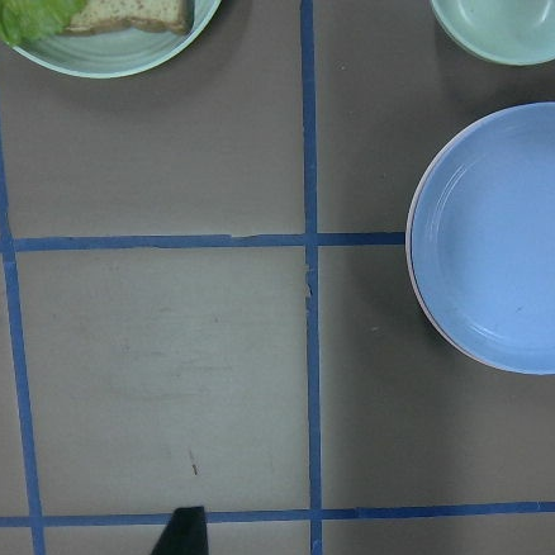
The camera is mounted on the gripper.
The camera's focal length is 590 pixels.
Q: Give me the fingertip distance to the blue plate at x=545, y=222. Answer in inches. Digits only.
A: 14.5
